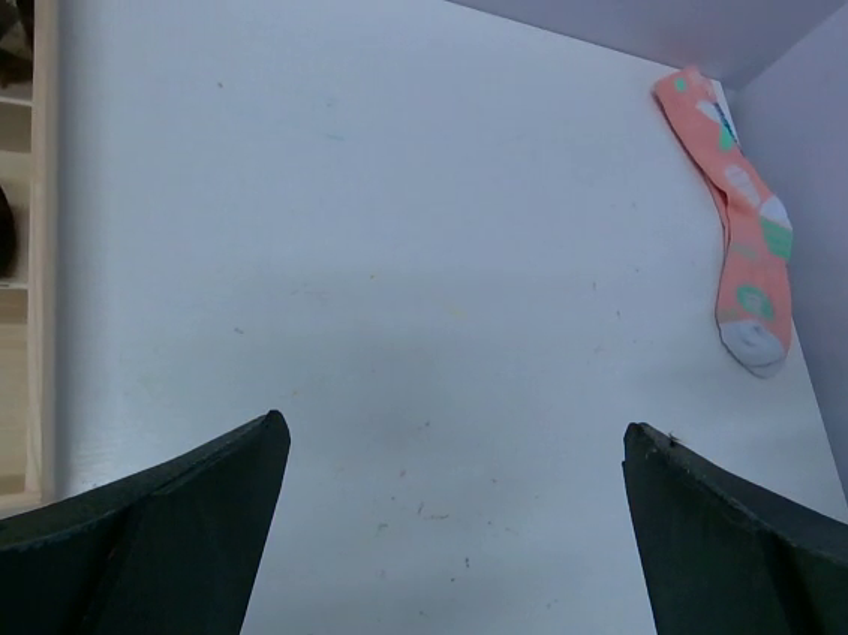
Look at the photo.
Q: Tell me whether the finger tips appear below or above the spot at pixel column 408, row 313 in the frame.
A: below
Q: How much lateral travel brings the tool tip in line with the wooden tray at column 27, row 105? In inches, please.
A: 9.9 inches left
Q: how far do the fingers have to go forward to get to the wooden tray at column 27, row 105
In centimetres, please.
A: 23.6 centimetres
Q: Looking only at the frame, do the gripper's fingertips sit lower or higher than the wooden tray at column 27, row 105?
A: lower
